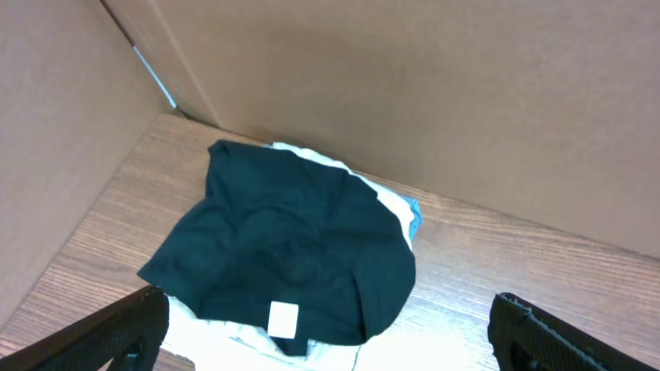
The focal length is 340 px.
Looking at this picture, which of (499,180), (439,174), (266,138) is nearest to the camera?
(499,180)

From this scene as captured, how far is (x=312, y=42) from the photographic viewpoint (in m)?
0.331

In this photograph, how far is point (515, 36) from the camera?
261 mm

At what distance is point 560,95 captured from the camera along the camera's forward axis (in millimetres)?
295

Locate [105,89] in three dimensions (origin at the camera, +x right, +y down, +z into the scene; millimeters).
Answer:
(-311, -134, 466)

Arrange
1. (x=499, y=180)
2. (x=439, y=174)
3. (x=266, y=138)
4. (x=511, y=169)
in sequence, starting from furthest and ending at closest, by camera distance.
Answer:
(x=266, y=138)
(x=439, y=174)
(x=499, y=180)
(x=511, y=169)

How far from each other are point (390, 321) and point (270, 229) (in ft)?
0.544

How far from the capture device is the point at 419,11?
26.6cm

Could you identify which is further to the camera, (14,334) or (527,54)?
(14,334)

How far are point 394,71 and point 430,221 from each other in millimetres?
264

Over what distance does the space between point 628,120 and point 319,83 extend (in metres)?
0.295

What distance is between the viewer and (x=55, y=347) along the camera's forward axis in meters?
0.060

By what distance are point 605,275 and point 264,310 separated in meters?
0.486

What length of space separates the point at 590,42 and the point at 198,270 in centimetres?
40.1

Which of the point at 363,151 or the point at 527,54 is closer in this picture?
the point at 527,54

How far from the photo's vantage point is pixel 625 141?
0.319 meters

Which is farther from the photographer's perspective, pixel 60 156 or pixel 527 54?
pixel 60 156

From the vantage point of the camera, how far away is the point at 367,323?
35.0 cm

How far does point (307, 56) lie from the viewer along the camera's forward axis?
13.81 inches

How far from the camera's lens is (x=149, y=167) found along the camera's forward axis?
54.4cm

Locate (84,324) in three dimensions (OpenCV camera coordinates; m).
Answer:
(-0.050, 0.028, 0.068)

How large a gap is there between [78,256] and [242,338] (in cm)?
29.1

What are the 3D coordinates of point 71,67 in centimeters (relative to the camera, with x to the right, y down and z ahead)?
(-31.5, -14.4, 40.8)
